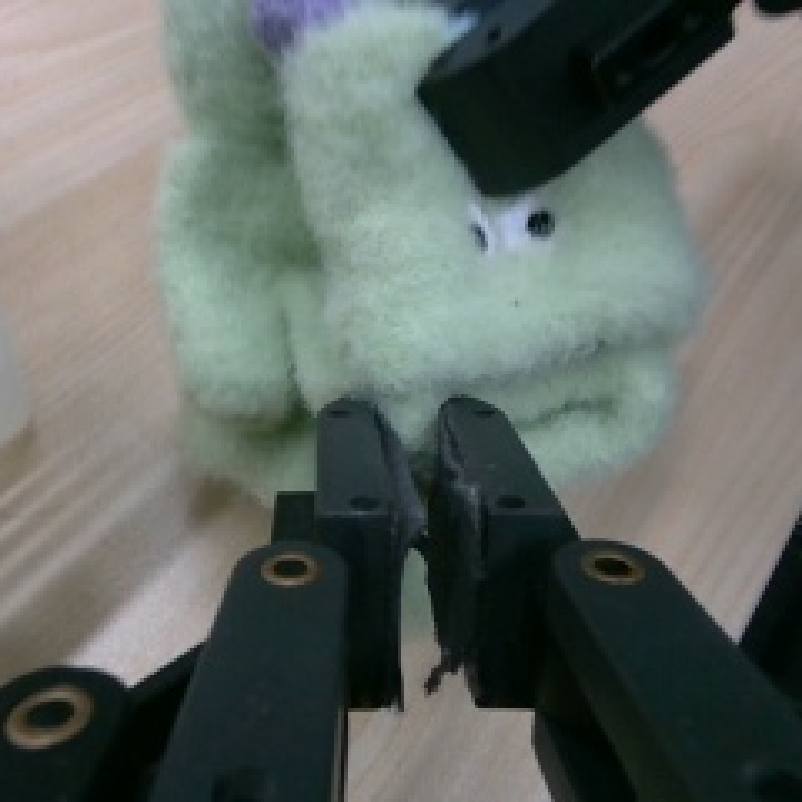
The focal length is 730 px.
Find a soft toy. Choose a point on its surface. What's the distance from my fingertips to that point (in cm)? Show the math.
Where the fingertips would meet: pixel (413, 442), depth ~ 11.2 cm
Soft toy: pixel (385, 289), depth ~ 10.7 cm
Forward = object depth - fingertip depth = 10.7 - 11.2 = -0.5 cm
Right of the fingertips ~ -0.5 cm
Down from the fingertips ~ -2.3 cm
Total distance = sqrt(forward**2 + right**2 + down**2) = sqrt((-0.5)**2 + (-0.5)**2 + (-2.3)**2) = 2.4 cm
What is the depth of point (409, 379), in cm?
10.0
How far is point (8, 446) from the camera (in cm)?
14.8
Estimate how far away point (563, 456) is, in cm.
12.2
